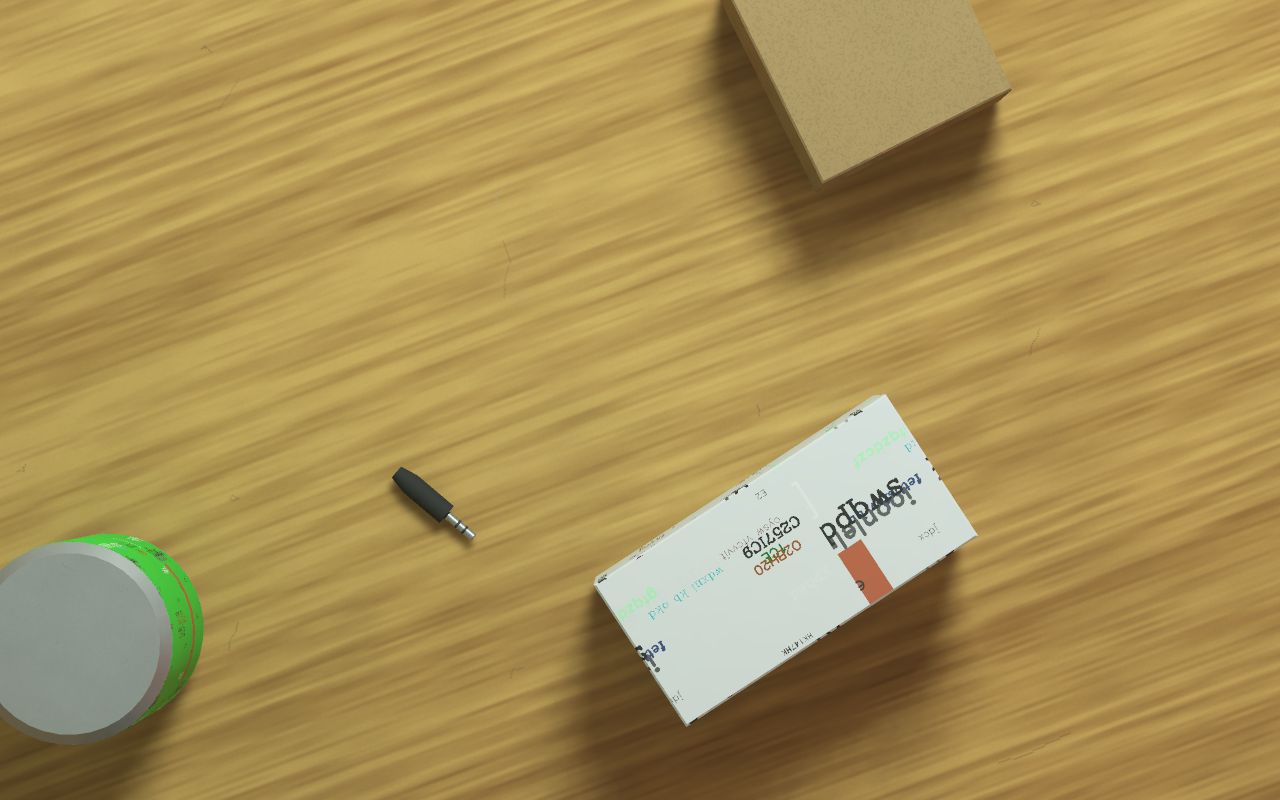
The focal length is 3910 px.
Along the viewing direction, how far away is the plug near (429, 500) (metres)? Number only.
Answer: 1.52
How far is the box near (784, 558) from where the picture was taken (metres)? Number only.
Answer: 1.45
What is the distance between the camera and the can near (94, 637) (metres)? Number only.
Answer: 1.42
Please tell me the depth of the spot at (1136, 629) as seen from the camera. In metres, please. Number only.
Answer: 1.53
I'd like the distance from the camera to the spot at (776, 26). In metres, please. Number only.
Answer: 1.47
How far is the can near (94, 637) to the box near (784, 558) (metres)? Number only.
Answer: 0.25
